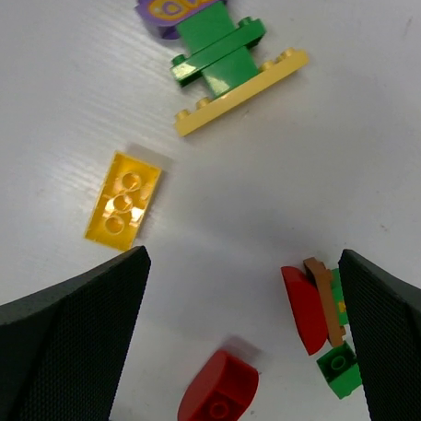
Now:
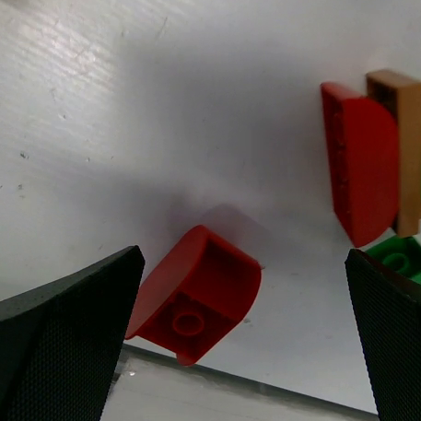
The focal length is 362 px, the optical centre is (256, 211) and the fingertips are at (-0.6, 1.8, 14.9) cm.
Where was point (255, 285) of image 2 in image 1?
[255, 384]
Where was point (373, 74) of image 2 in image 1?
[306, 261]
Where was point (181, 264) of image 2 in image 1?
[213, 374]
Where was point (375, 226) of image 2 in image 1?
[318, 341]
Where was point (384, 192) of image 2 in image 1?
[318, 323]
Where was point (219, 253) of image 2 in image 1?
[234, 365]
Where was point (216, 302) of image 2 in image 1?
[234, 395]
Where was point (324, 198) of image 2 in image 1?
[292, 328]
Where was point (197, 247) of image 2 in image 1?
[221, 362]
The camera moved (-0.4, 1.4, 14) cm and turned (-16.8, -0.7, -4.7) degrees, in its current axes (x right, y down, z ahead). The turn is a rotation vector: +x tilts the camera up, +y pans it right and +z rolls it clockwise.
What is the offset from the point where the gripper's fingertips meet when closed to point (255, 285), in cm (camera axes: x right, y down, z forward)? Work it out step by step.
Same point in image 1: (255, 384)
Lens distortion: small, but the parallax is too slight for a reliable depth
Depth by eye ≈ 15.7 cm
Right of the camera = (x − centre x) × depth / focal length = (255 − 256) × 15.7 / 362 = 0.0 cm
Down from the camera = (y − centre y) × depth / focal length = (285 − 211) × 15.7 / 362 = 3.2 cm
Offset = (right, down, depth) − fingertips = (0.0, 3.2, 15.7) − (-0.6, 1.8, 14.9) = (0.6, 1.4, 0.8) cm
If I closed now, would that point be between the fingertips? maybe
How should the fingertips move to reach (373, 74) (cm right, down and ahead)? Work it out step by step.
Same point in image 1: (306, 261)
Lens distortion: small
Without the rotation = (306, 261) rotated by (16.8, 0.7, 4.7) degrees = (311, 158)
Parallax in y = 158 − 74 = 84 px
Pixels from centre = 158 − 211 = -53 px
Depth = (focal length × move down − pixels from centre × move ahead) / parallax = (362 × 1.4 − (-53) × 14) / 84 = (506.8 − (-742)) / 84 = 1248.8 / 84 = 14.9 cm
Right of the camera = (x − centre x) × depth / focal length = (373 − 256) × 14.9 / 362 = 4.8 cm
Down from the camera = (y − centre y) × depth / focal length = (74 − 211) × 14.9 / 362 = -5.6 cm
Offset = (right, down, depth) − fingertips = (4.8, -5.6, 14.9) − (-0.6, 1.8, 14.9) = (5.4, -7.4, 0.0) cm
If I closed now, would that point be between the fingertips? no
